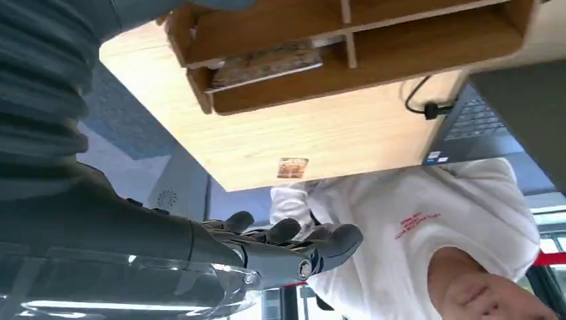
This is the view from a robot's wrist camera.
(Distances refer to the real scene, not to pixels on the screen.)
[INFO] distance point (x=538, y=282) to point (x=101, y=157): 433.9 centimetres
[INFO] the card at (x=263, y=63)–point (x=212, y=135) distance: 32.9 centimetres
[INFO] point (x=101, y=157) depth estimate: 183.8 centimetres
